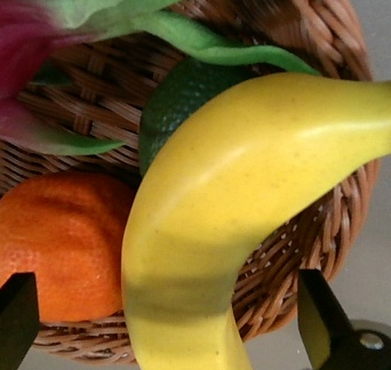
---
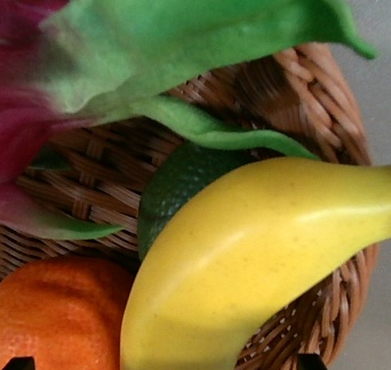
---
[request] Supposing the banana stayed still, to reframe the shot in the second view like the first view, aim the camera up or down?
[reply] Down.
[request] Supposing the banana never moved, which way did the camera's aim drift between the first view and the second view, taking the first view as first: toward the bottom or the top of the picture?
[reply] The top.
